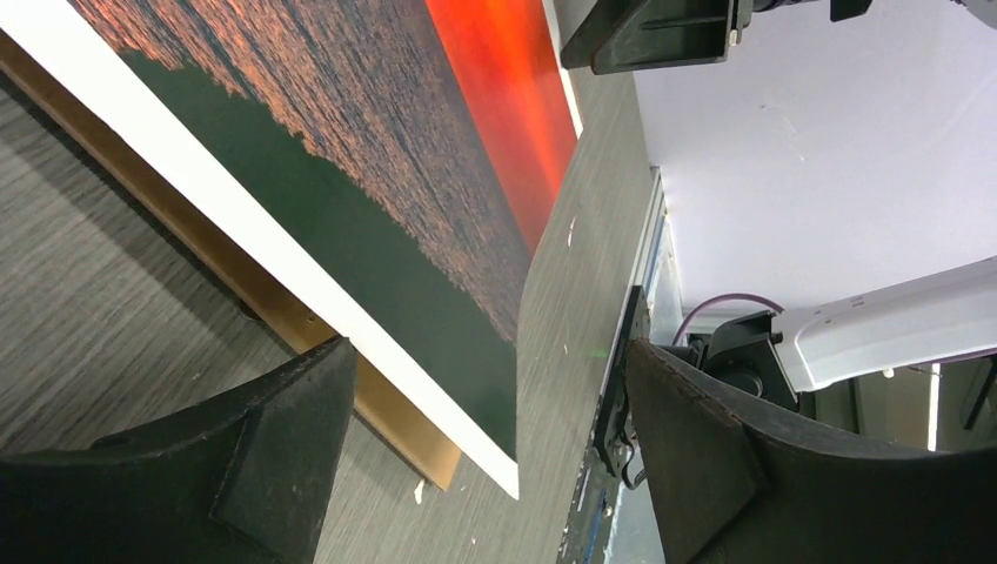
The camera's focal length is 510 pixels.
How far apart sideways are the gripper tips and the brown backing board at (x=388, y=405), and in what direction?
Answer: 41 mm to the left
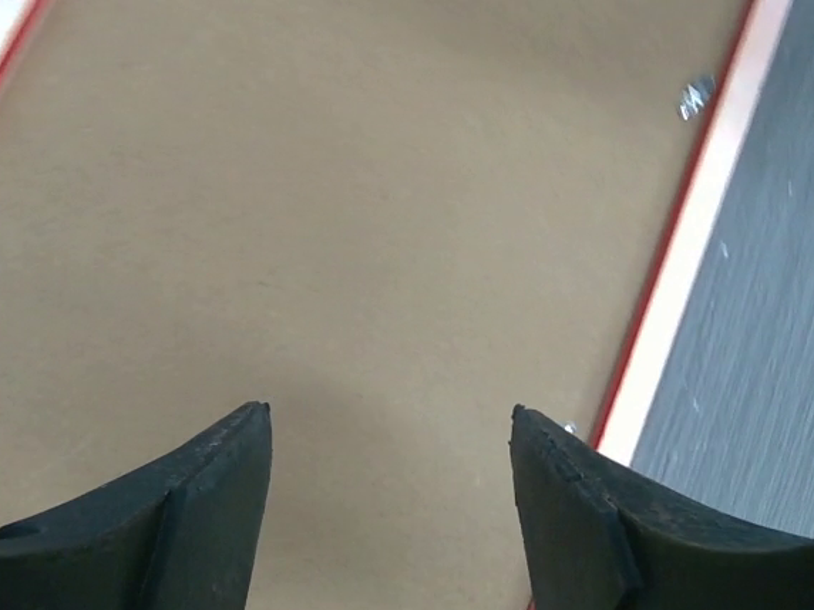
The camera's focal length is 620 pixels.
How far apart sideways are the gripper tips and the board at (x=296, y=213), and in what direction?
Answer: 44 mm to the left
